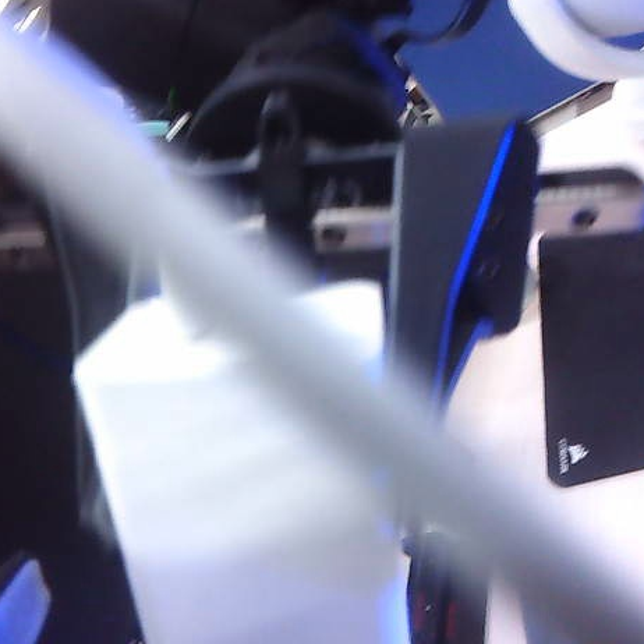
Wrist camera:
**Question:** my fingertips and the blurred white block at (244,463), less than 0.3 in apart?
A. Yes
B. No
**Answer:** B

